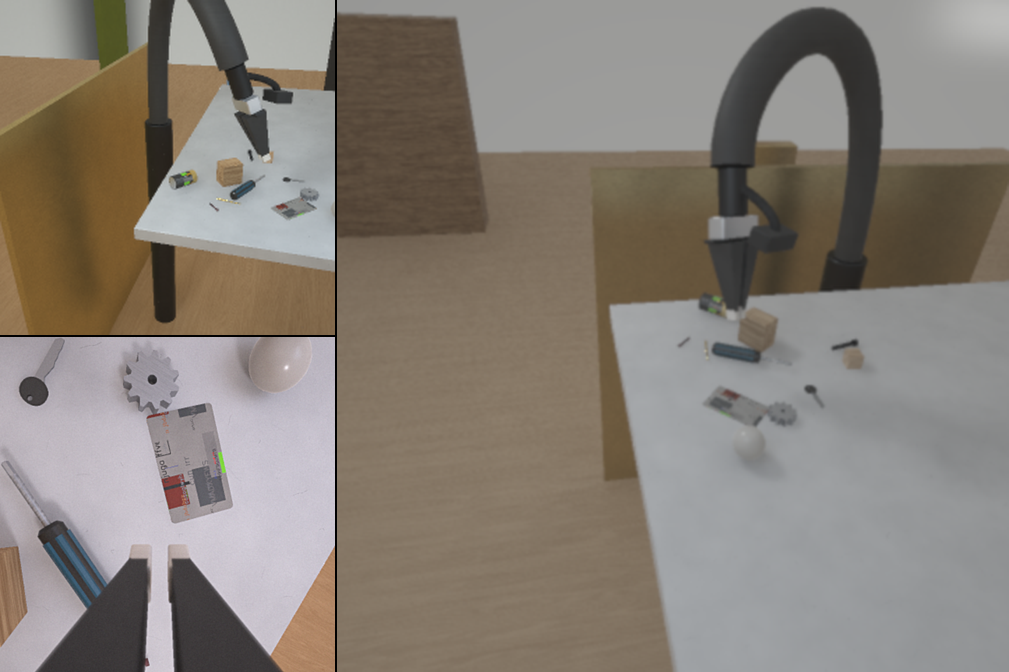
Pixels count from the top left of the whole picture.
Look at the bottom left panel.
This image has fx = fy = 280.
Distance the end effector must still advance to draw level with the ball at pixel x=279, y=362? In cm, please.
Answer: 11.7 centimetres
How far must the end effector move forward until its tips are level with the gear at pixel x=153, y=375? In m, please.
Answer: 0.128 metres
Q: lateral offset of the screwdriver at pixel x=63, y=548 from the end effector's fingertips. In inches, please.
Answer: 2.6 inches left
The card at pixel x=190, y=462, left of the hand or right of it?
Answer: right
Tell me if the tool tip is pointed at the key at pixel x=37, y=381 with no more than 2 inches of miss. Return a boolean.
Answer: false
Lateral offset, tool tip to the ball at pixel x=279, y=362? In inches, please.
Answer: 3.2 inches right
